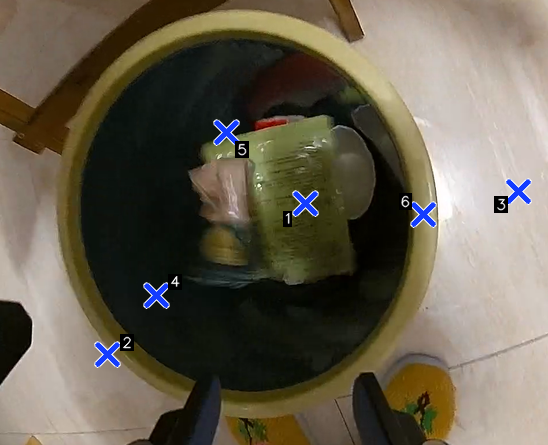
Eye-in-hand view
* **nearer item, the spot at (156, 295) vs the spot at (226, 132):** The spot at (156, 295).
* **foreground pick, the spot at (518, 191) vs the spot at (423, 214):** The spot at (423, 214).
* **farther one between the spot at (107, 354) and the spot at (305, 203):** The spot at (107, 354).
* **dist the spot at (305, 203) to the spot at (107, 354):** 482mm.
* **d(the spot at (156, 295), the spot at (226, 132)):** 167mm.
